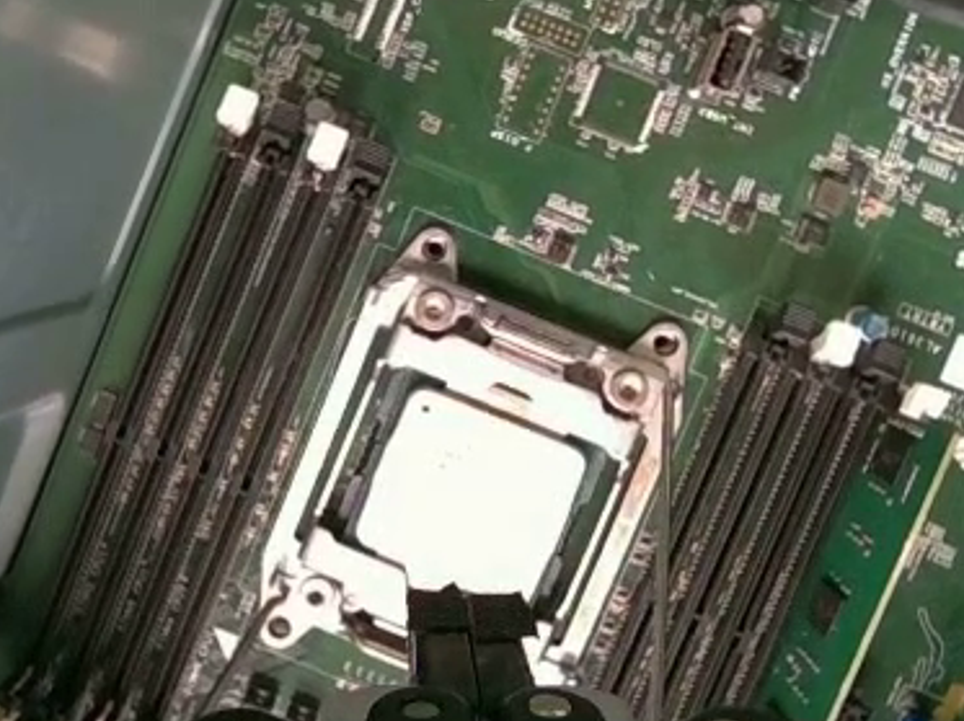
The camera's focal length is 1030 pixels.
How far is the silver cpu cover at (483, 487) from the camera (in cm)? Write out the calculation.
Actual span ≈ 7.6 cm
Endpoints: (315, 423), (631, 544)
Span in pixels = √((631 - 315)² + (544 - 423)²) = 338 px
Distance from the camera = focal length · actual span / span in pixels = 1030 · 7.6 / 338 = 23.2 cm
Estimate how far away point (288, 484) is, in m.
0.233
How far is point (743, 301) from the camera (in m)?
0.229
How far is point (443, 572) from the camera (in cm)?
22.5
